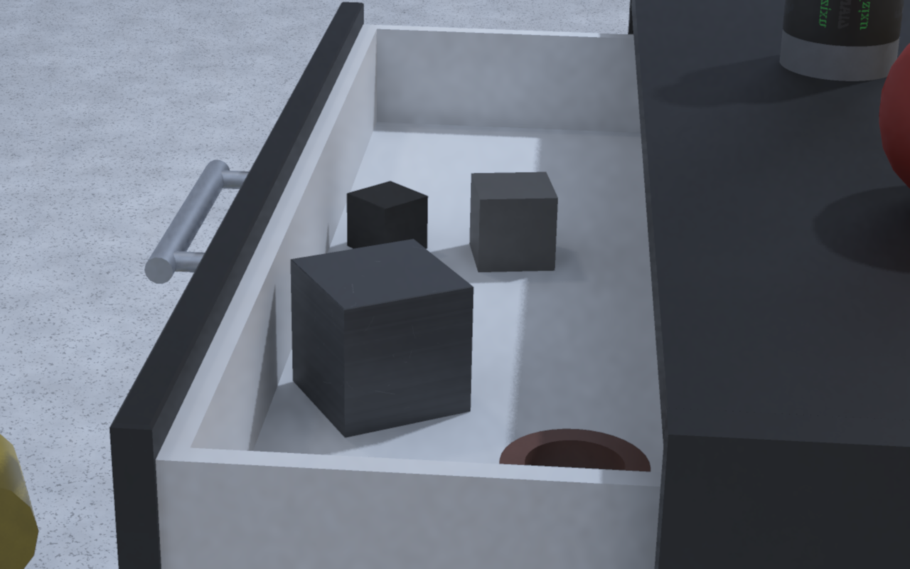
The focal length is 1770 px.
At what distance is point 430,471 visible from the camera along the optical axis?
0.491 meters

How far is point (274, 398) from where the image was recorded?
642mm

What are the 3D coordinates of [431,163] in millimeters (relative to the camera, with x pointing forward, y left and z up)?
(885, 12, 61)

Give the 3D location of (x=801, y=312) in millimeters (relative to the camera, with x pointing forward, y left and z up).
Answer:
(526, -103, -8)

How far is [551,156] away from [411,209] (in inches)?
5.99

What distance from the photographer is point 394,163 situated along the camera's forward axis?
0.884 meters

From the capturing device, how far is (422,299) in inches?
23.97

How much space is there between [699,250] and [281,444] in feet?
0.521

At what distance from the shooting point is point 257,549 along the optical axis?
19.79 inches

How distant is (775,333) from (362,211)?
0.950 feet

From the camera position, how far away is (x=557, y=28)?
2.478m

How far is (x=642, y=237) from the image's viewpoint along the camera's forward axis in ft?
2.615

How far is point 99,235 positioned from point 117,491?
1.258m

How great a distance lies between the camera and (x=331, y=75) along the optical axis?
818mm

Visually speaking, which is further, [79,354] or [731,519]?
[79,354]

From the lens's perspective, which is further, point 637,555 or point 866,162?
point 866,162

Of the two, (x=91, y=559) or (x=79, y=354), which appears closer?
(x=91, y=559)
